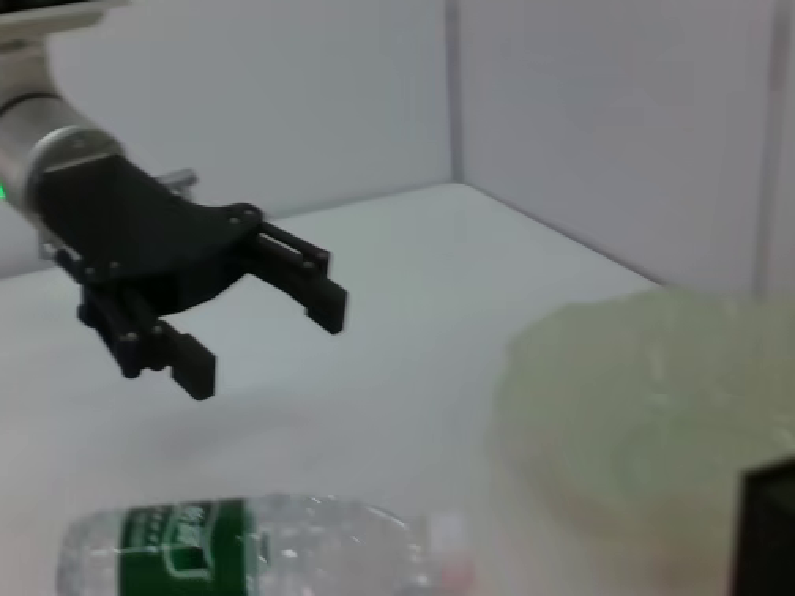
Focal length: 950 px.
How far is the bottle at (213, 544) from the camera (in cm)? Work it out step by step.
Actual span ≈ 15.4 cm
Edges: (62, 544), (417, 544)
Span in the image = 417 − 62 = 355 px
Distance from the camera = focal length × actual span / span in the image = 950 × 15.4 / 355 = 41.2 cm
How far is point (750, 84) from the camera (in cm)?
59.6
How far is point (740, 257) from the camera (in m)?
0.637
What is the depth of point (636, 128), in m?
0.709
